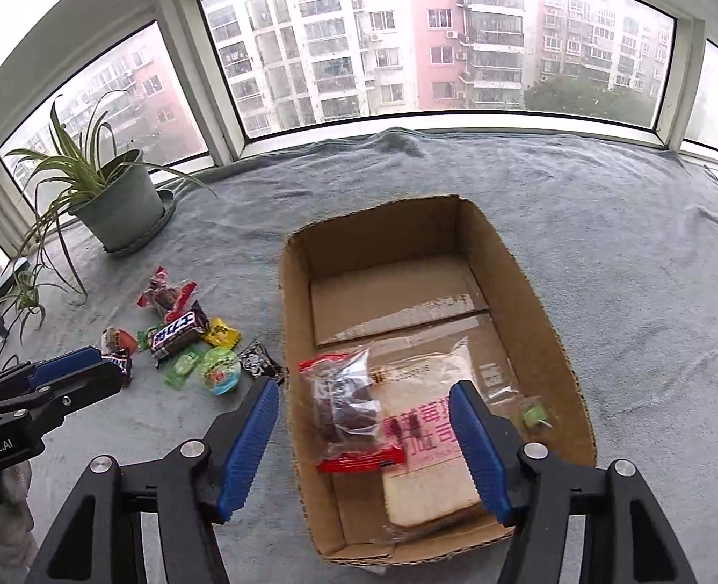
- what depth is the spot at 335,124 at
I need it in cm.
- Roughly 50.7 cm from the viewpoint.
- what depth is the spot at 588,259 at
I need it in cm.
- Roughly 29.3 cm from the viewpoint.
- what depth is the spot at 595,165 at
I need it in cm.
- Roughly 39.6 cm from the viewpoint.
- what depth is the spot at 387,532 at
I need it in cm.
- Roughly 16.6 cm from the viewpoint.
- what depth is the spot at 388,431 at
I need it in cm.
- Roughly 19.2 cm from the viewpoint.
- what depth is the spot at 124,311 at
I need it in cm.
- Roughly 35.0 cm from the viewpoint.
